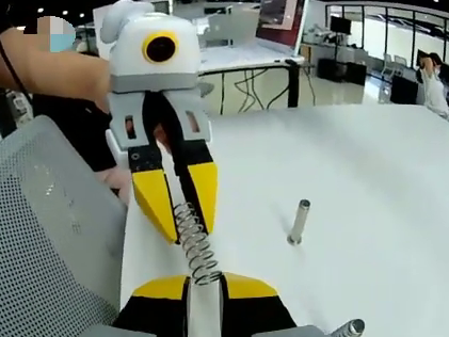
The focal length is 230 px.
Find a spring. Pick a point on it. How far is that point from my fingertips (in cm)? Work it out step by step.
Where the fingertips would meet: pixel (204, 279), depth ≈ 12.5 cm
Spring: pixel (193, 239), depth ≈ 12.8 cm
Ahead = object depth − fingertip depth = 12.8 − 12.5 = 0.3 cm
Right of the fingertips ≈ -0.6 cm
Down from the fingertips ≈ -2.5 cm
Straight-line distance = √(ahead² + right² + down²) = √(0.3² + (-0.6)² + (-2.5)²) = 2.6 cm
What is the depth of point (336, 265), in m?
0.193
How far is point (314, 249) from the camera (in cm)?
21.5
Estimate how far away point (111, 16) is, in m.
0.142
